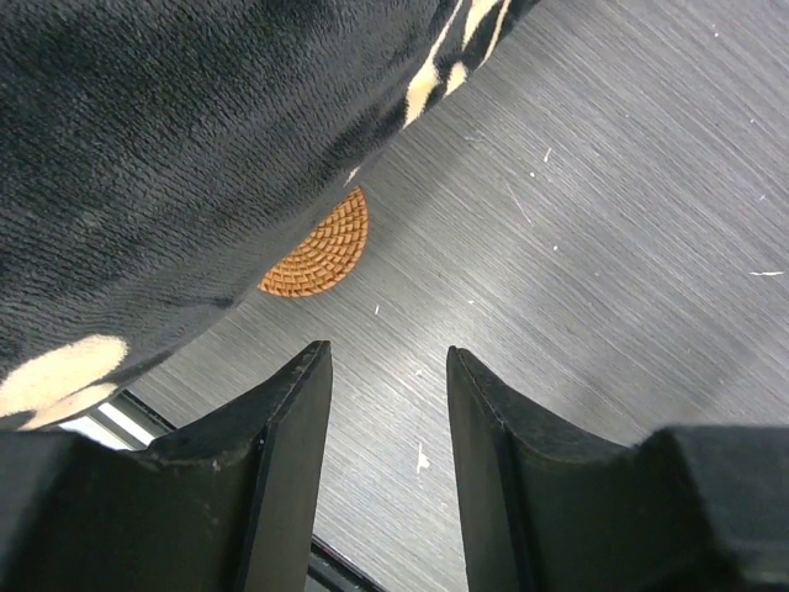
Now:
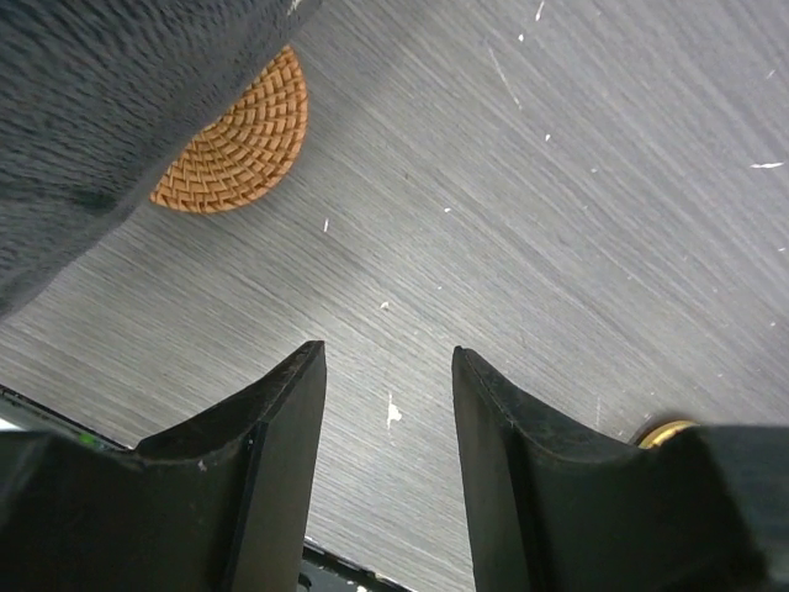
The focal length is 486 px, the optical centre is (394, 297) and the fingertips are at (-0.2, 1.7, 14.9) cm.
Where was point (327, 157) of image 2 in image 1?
[380, 260]
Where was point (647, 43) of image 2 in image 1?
[641, 176]
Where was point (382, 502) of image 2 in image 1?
[410, 537]
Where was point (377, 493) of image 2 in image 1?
[407, 529]
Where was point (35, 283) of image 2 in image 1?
[186, 344]
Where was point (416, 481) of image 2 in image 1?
[439, 523]
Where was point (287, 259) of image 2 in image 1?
[347, 333]
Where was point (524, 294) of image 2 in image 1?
[536, 372]
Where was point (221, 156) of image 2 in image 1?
[305, 258]
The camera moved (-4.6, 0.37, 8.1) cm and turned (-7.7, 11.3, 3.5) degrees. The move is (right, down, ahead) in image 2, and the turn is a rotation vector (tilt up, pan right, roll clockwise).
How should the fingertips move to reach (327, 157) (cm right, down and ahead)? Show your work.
In image 1: (380, 260)
Lens distortion: small
With the camera's turn undone = (380, 260) rotated by (7.7, -11.3, -3.5) degrees = (276, 195)
Disparity in x = 276 - 327 = -51 px
Pixels from centre = 276 - 394 = -118 px
Depth = (focal length × move right - pixels from centre × move ahead) / disparity = (486 × (-4.6) - (-118) × 8.1) / (-51) = (-2235.6 - (-955.8)) / (-51) = -1279.8 / (-51) = 25.1 cm
Right of the camera = (x - centre x) × depth / focal length = (327 - 394) × 25.1 / 486 = -3.5 cm
Down from the camera = (y - centre y) × depth / focal length = (157 - 297) × 25.1 / 486 = -7.2 cm
From the fingertips = (right, down, depth) - fingertips = (-3.5, -7.2, 25.1) - (-0.2, 1.7, 14.9) = (-3.3, -8.9, 10.2) cm
Would the fingertips close on that exact spot? no
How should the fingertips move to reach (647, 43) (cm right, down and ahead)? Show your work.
In image 1: (641, 176)
Lens distortion: small
With the camera's turn undone = (641, 176) rotated by (7.7, -11.3, -3.5) degrees = (529, 104)
Disparity in x = 529 - 647 = -118 px
Pixels from centre = 529 - 394 = 135 px
Depth = (focal length × move right - pixels from centre × move ahead) / disparity = (486 × (-4.6) - 135 × 8.1) / (-118) = (-2235.6 - 1093.5) / (-118) = -3329.1 / (-118) = 28.2 cm
Right of the camera ≈ 14.9 cm
Down from the camera ≈ -15.0 cm
From the fingertips = (right, down, depth) - fingertips = (14.9, -15.0, 28.2) - (-0.2, 1.7, 14.9) = (15.1, -16.7, 13.3) cm
Would the fingertips close on that exact spot? no
